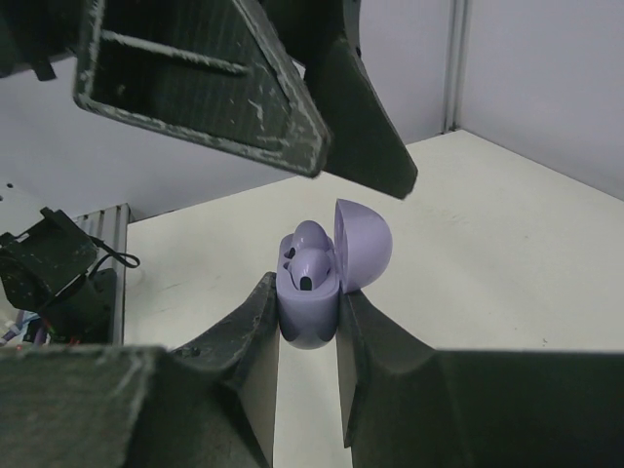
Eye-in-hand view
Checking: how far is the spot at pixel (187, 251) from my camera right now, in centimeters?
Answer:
About 57.0cm.
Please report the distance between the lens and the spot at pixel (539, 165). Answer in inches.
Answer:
Looks like 26.0in.
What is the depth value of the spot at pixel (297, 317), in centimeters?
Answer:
It's about 11.5cm away.
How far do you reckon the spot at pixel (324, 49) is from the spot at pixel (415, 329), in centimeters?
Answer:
Looks like 31.0cm.
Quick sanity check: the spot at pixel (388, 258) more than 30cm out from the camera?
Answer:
no
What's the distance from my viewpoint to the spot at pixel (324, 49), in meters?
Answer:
The depth is 0.185m.
